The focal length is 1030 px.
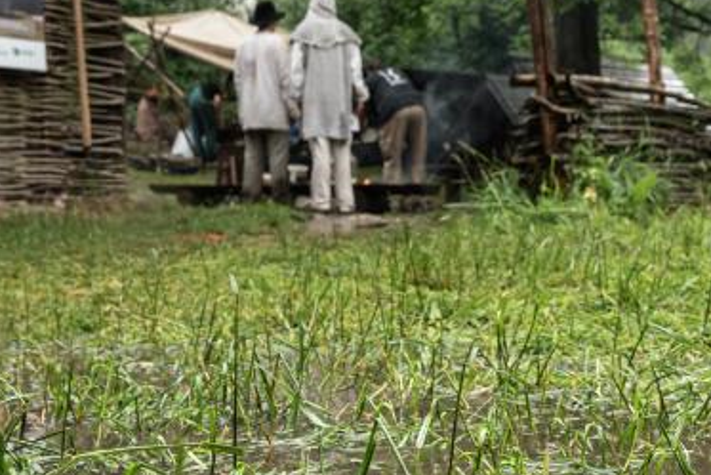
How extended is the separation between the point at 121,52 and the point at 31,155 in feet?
4.70

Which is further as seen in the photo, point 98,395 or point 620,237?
point 620,237

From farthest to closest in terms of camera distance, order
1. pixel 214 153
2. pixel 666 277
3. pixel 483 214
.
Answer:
pixel 214 153
pixel 483 214
pixel 666 277

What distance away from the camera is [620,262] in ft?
12.5

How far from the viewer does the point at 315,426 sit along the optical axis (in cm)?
183

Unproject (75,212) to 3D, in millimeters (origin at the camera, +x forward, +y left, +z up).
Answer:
(8442, 2317, 207)

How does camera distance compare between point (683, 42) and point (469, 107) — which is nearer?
point (469, 107)

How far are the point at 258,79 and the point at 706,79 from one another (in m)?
16.2

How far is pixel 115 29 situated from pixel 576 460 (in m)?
8.63

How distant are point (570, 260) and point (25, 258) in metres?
2.77

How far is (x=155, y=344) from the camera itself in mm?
2629

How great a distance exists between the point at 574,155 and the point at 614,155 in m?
0.28

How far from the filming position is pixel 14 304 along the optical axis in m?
3.53

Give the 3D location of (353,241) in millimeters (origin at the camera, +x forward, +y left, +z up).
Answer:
(6008, 12, -19)

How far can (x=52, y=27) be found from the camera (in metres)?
8.83

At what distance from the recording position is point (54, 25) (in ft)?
29.0

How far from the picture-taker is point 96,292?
3.81 meters

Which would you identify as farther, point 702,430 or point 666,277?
point 666,277

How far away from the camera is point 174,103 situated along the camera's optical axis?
844 inches

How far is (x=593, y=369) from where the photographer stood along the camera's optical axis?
7.42 feet

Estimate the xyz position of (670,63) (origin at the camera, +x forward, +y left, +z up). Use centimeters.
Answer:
(2337, -719, 397)

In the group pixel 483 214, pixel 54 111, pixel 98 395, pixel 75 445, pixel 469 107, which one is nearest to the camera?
pixel 75 445

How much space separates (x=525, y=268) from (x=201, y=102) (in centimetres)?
1559
